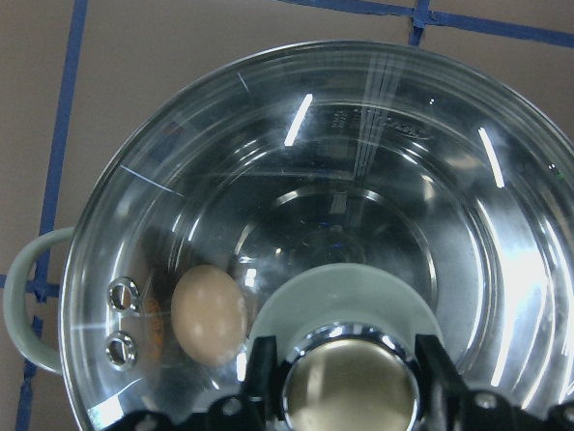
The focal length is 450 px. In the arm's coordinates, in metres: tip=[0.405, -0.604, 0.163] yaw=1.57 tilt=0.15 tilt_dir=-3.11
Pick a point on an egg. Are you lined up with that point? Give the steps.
Egg: at (209, 312)
Where the gripper would land: (344, 360)
Gap right in the picture: about -0.064 m
Gap up in the picture: about 0.005 m
Picture right, in the arm's axes = (cos(yaw), sin(yaw)) = (cos(1.57), sin(1.57)) = (0.001, 1.000)
Picture up, in the arm's axes = (-sin(yaw), cos(yaw)) = (-1.000, 0.001)
Move = gap right * picture right + gap up * picture up = -0.064 * (0.001, 1.000) + 0.005 * (-1.000, 0.001) = (-0.005, -0.064) m
Target = tip + move = (0.405, -0.604) + (-0.005, -0.064) = (0.400, -0.668) m
Length of the move = sqrt((-0.005)^2 + (-0.064)^2) = 0.064 m
Lined up (within 0.02 m)? 0.064 >= 0.02, so no
